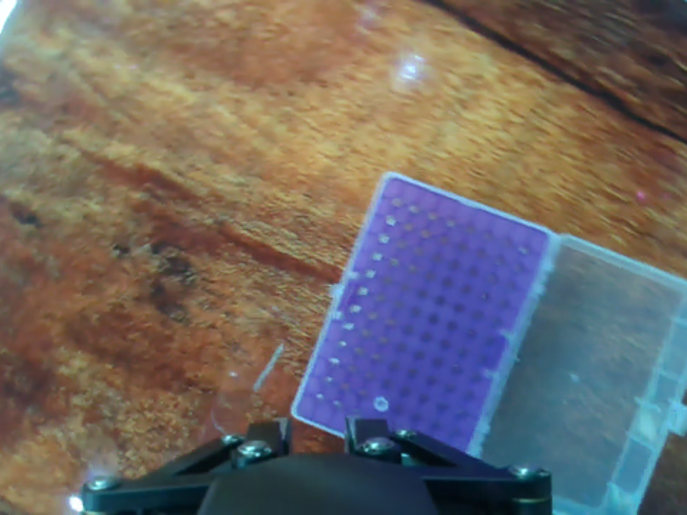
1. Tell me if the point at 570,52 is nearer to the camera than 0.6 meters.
Yep
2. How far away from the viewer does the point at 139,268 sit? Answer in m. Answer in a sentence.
The depth is 0.350 meters.
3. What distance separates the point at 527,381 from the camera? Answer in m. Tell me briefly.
Around 0.337 meters.
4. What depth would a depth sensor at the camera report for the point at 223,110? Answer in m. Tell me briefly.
Roughly 0.349 meters from the viewpoint.
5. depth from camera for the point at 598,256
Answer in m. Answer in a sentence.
The point at 598,256 sits about 0.337 meters away.
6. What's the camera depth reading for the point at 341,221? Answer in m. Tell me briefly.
Roughly 0.346 meters.
